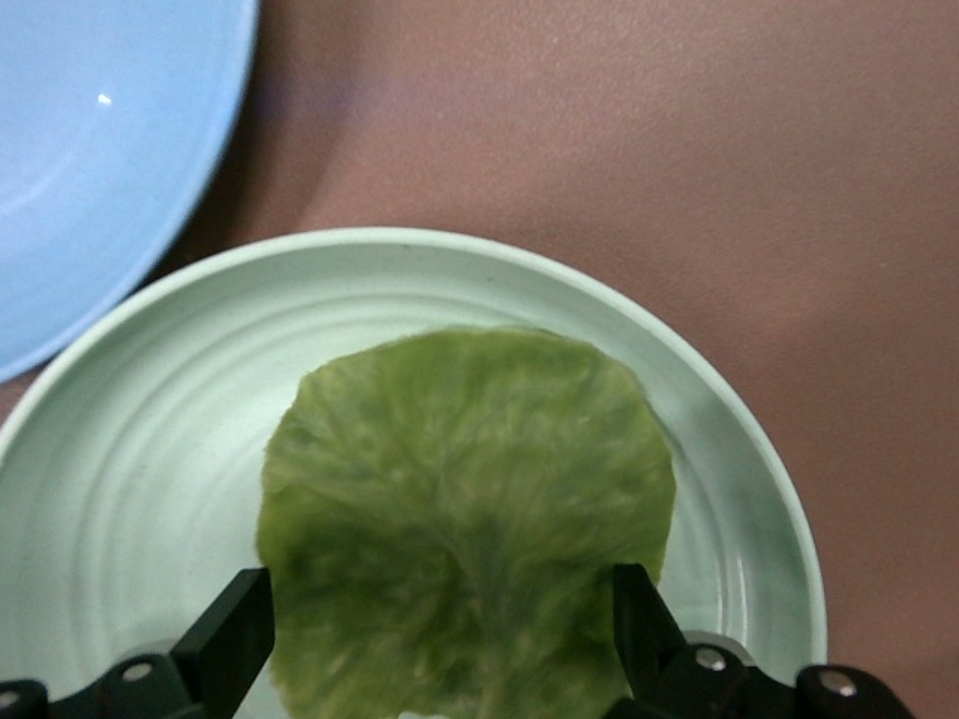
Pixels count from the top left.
To aim the arm at the lettuce, jog it 0.6 cm right and 2.5 cm up.
